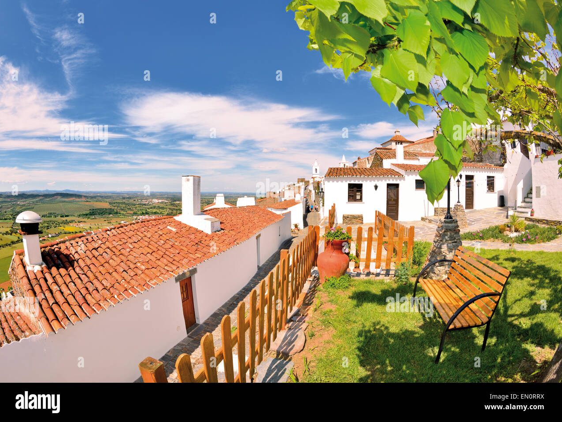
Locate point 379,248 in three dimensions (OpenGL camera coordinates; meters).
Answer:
(2.92, -1.13, -7.43)

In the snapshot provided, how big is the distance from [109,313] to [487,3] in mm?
7742

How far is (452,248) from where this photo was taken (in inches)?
235

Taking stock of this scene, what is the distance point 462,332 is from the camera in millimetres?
4261

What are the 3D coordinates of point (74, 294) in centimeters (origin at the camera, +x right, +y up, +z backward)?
(-483, -197, -585)

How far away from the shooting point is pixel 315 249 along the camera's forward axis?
8364mm

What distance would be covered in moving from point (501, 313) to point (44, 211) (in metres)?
14.4

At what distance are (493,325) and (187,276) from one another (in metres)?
7.79

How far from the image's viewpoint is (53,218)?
40.1 feet

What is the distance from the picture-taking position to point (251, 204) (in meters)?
22.5

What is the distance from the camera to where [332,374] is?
3537mm

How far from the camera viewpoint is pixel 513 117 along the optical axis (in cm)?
321

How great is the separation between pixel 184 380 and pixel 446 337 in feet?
13.6

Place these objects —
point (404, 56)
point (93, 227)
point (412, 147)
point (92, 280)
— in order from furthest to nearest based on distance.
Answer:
1. point (412, 147)
2. point (93, 227)
3. point (92, 280)
4. point (404, 56)

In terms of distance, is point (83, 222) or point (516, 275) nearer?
point (516, 275)

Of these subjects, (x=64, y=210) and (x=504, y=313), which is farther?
(x=64, y=210)

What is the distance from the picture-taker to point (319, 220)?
2671 centimetres

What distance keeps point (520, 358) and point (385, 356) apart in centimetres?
177

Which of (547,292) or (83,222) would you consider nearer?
(547,292)

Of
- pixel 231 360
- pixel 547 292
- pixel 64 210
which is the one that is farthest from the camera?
pixel 64 210

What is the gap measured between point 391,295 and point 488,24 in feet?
20.2

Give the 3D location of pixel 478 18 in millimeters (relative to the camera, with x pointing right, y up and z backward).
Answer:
(578, 561, -737)

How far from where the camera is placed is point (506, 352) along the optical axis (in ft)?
11.8
